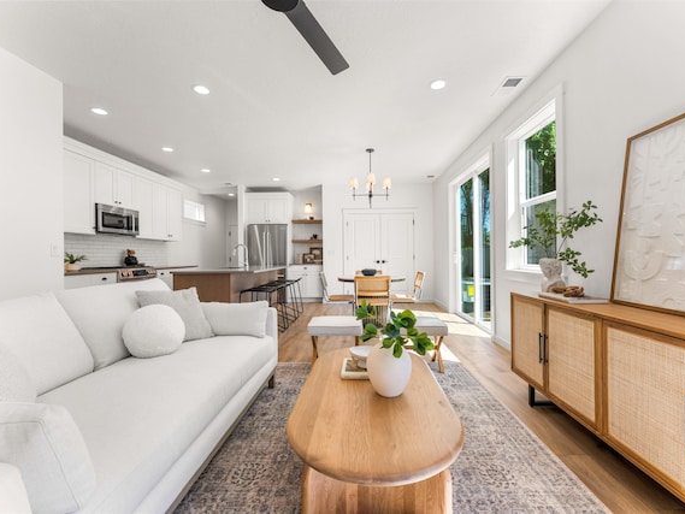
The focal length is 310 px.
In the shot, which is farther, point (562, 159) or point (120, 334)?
point (562, 159)

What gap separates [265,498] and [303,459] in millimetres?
654

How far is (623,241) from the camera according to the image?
1.76 m

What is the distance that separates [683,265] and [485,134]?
116 inches

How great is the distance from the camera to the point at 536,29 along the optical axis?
2.11m

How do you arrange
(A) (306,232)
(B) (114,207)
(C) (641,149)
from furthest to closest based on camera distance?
1. (A) (306,232)
2. (B) (114,207)
3. (C) (641,149)

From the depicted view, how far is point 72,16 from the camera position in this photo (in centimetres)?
211

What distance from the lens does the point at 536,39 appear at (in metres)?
2.20

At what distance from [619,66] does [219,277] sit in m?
4.32

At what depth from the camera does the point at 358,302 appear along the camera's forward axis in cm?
351

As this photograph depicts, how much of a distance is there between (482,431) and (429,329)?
965 mm

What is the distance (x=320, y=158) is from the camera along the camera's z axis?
506cm

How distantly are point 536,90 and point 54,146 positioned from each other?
4.42 meters

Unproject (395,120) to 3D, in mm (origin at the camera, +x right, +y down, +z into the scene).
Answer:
(633, -1600, 3595)

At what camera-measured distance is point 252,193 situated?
7.21 meters

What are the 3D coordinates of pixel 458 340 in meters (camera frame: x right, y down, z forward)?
(1.46, 1.04, 3.80)

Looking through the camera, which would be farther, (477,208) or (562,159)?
(477,208)

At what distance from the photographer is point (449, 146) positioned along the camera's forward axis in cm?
448

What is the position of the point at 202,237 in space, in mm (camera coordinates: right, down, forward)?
(-3325, -463, 7514)

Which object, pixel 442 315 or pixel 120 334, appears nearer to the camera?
pixel 120 334

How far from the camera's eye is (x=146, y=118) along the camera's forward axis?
11.9ft

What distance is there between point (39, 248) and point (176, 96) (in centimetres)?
184

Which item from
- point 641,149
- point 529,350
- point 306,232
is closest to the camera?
point 641,149
